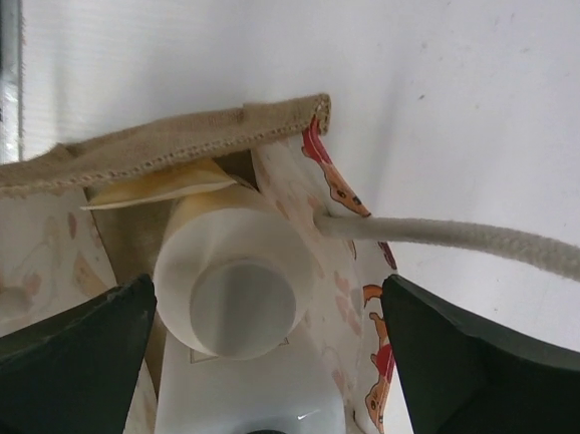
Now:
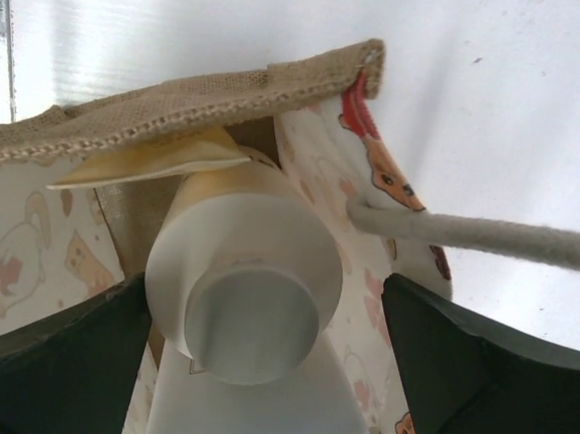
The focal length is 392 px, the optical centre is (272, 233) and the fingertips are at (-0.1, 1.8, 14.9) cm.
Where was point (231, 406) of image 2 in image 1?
[227, 382]
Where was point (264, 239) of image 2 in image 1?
[250, 243]
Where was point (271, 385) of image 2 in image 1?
[260, 360]
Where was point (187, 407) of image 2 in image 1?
[190, 386]
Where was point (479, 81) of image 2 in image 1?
[424, 114]
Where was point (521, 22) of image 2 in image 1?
[455, 66]
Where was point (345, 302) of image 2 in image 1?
[320, 303]
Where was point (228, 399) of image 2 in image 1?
[224, 376]
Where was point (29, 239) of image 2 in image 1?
[46, 257]
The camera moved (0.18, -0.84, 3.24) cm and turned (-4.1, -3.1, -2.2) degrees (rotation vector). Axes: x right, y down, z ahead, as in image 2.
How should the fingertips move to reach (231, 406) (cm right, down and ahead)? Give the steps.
Same point in image 1: (227, 382)
Lens distortion: small
Corrected for the turn = (227, 382) rotated by (4.1, 3.1, 2.2) degrees = (244, 349)
Disparity in y = 349 - 406 = -57 px
Pixels from centre = 349 - 233 = 116 px
Depth = (focal length * move down - pixels from centre * move ahead) / disparity = (392 * (-0.84) - 116 * 3.24) / (-57) = (-329.28 - 375.84) / (-57) = -705.12 / (-57) = 12.4 cm
Right of the camera = (x - centre x) * depth / focal length = (231 - 272) * 12.4 / 392 = -1.3 cm
Down from the camera = (y - centre y) * depth / focal length = (406 - 233) * 12.4 / 392 = 5.5 cm
Offset = (right, down, depth) - fingertips = (-1.3, 5.5, 12.4) - (-0.1, 1.8, 14.9) = (-1.2, 3.7, -2.5) cm
Between the fingers? maybe
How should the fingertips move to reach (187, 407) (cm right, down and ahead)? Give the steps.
Same point in image 1: (190, 386)
Lens distortion: small
Corrected for the turn = (190, 386) rotated by (4.1, 3.1, 2.2) degrees = (209, 350)
Disparity in y = 350 - 407 = -57 px
Pixels from centre = 350 - 233 = 117 px
Depth = (focal length * move down - pixels from centre * move ahead) / disparity = (392 * (-0.84) - 117 * 3.24) / (-57) = (-329.28 - 379.08) / (-57) = -708.36 / (-57) = 12.4 cm
Right of the camera = (x - centre x) * depth / focal length = (187 - 272) * 12.4 / 392 = -2.7 cm
Down from the camera = (y - centre y) * depth / focal length = (407 - 233) * 12.4 / 392 = 5.5 cm
Offset = (right, down, depth) - fingertips = (-2.7, 5.5, 12.4) - (-0.1, 1.8, 14.9) = (-2.6, 3.7, -2.5) cm
Between the fingers? maybe
